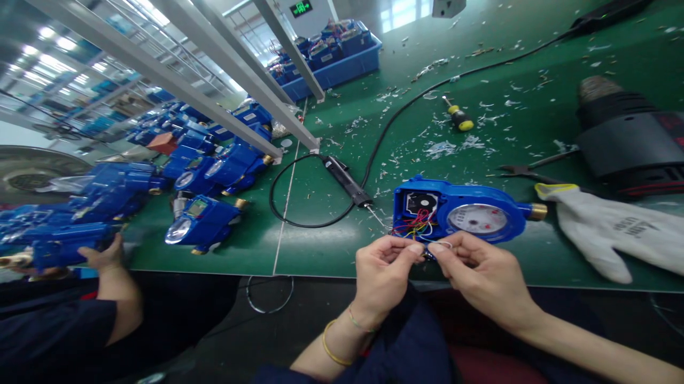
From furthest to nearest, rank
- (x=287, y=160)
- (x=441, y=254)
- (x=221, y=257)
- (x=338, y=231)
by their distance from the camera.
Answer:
(x=287, y=160), (x=221, y=257), (x=338, y=231), (x=441, y=254)

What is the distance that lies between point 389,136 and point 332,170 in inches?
7.41

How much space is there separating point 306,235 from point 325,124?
17.53 inches

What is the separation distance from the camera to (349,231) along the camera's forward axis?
1.104ft

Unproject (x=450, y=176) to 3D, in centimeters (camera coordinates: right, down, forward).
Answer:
(19.5, -4.3, 32.4)

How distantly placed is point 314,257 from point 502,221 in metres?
0.307

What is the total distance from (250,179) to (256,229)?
0.608 ft

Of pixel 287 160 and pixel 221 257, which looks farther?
pixel 287 160

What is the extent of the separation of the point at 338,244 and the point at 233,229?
0.314 metres

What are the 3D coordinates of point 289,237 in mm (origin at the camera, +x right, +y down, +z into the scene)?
(-133, 134, 377)

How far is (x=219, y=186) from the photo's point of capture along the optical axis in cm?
53.5

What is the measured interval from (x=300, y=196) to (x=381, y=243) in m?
0.277

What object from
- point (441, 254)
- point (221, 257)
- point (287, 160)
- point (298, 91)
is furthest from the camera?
point (298, 91)

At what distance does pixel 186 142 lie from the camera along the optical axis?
23.72 inches

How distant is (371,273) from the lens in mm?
192

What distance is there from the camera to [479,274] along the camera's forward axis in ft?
0.522

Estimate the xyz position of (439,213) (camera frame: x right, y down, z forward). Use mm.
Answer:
(118, 36, 220)

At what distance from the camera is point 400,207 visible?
0.836 ft

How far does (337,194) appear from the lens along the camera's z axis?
388 mm

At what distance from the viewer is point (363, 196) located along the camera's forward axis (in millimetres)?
328

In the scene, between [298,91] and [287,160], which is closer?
[287,160]

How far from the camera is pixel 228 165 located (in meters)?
0.429
